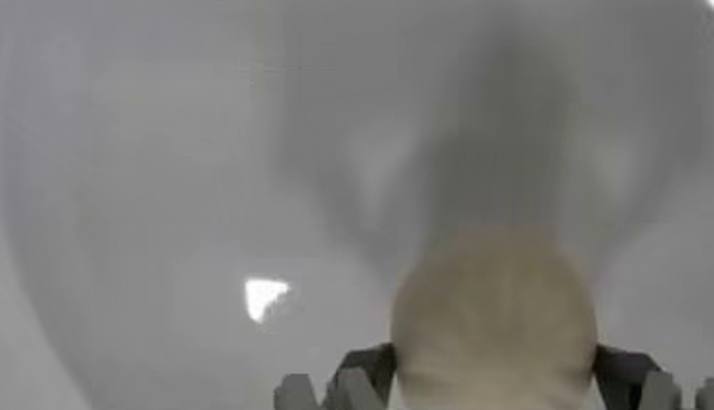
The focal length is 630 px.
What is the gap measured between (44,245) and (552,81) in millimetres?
207

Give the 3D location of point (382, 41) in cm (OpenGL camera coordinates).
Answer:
(1.1, 6.6, -25.3)

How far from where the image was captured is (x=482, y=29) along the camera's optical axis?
25.1 centimetres

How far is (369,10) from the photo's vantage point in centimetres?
25.2

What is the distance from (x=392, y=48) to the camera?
0.254 m

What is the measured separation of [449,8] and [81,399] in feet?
0.723

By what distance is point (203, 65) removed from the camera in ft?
0.838

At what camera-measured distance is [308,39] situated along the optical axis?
0.833 feet

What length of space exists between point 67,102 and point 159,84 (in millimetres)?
32

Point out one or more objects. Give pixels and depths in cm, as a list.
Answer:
- plate (231, 147): 25.9 cm

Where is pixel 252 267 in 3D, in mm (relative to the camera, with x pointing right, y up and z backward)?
(-41, -26, -263)

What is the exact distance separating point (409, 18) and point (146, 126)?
0.110 metres

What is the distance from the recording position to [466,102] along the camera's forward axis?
0.838 ft

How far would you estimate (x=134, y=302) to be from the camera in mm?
261

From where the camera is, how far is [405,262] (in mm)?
261
